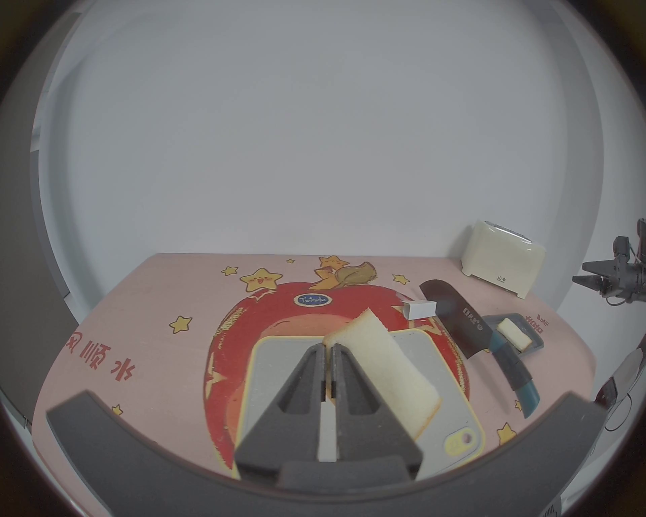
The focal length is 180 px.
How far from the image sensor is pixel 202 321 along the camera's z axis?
248 mm

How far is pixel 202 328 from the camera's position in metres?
0.236
